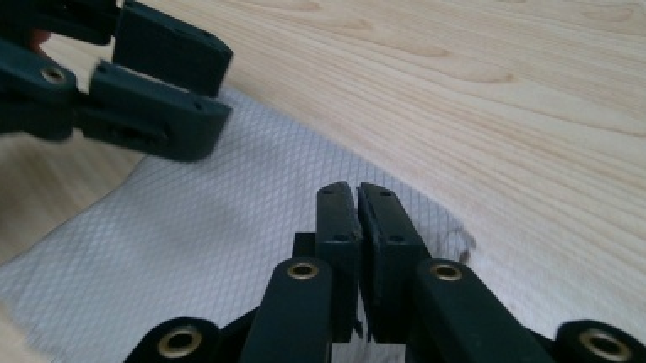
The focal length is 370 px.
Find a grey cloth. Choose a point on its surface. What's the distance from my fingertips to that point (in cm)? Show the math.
Where the fingertips would meet: at (352, 223), depth ≈ 11.2 cm
Grey cloth: at (167, 254), depth ≈ 14.1 cm
Forward = object depth - fingertip depth = 14.1 - 11.2 = 2.9 cm
Right of the fingertips ≈ -6.9 cm
Down from the fingertips ≈ 1.3 cm
Straight-line distance = √(forward² + right² + down²) = √(2.9² + (-6.9)² + 1.3²) = 7.6 cm
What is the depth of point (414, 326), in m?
0.073
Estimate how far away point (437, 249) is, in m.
0.109
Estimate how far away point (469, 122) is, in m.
0.157
